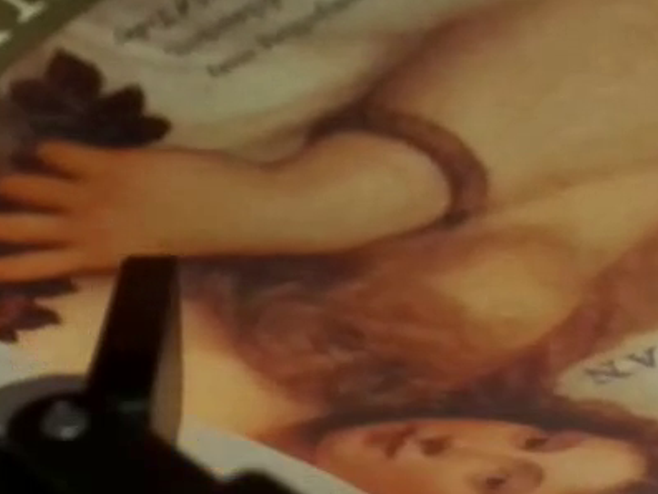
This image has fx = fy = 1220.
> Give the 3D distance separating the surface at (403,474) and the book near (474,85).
Somewhere around 11.1 cm.
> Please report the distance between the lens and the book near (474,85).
13.6 cm.
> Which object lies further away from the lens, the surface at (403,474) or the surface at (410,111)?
The surface at (403,474) is further.
